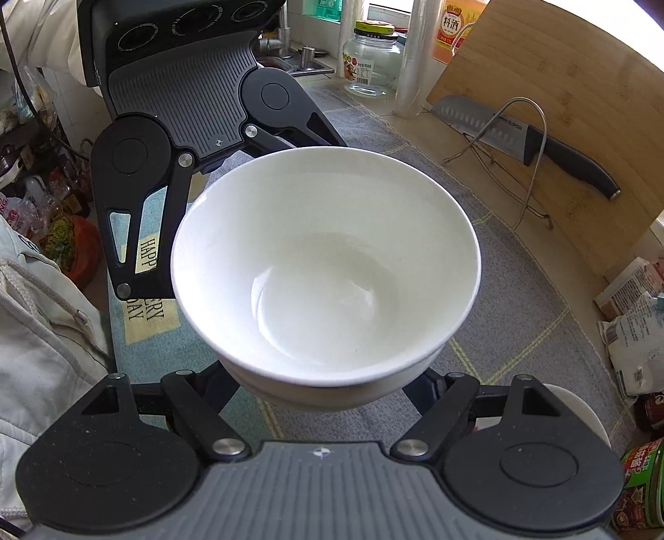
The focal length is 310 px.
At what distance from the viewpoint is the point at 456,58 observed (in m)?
0.359

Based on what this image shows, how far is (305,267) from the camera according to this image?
141 mm

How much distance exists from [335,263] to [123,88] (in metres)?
0.128

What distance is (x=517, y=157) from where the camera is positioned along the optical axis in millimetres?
306

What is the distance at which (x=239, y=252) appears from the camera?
127mm

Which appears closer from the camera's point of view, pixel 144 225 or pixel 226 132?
pixel 226 132

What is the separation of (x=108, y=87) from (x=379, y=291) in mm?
153

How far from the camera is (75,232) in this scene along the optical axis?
1107mm

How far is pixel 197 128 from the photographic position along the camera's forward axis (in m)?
0.117

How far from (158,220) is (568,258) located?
0.501 m

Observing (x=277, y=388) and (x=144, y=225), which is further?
(x=144, y=225)

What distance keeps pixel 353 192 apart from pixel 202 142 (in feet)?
0.233

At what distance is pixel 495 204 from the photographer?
0.360m

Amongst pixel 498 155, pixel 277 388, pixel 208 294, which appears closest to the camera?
pixel 277 388

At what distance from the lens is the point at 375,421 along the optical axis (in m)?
0.202

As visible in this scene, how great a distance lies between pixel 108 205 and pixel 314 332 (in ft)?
0.344

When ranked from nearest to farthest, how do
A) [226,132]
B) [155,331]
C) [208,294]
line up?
[208,294] → [226,132] → [155,331]

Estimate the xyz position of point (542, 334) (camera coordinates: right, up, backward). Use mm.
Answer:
(210, -61, -253)

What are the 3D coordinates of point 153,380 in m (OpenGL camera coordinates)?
(-0.138, -0.085, -0.202)

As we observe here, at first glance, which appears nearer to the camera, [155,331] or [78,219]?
[155,331]

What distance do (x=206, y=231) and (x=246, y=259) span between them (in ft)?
0.077

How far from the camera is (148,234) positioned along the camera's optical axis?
0.289 meters

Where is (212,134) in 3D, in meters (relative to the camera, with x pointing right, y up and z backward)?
(-0.052, 0.060, -0.121)
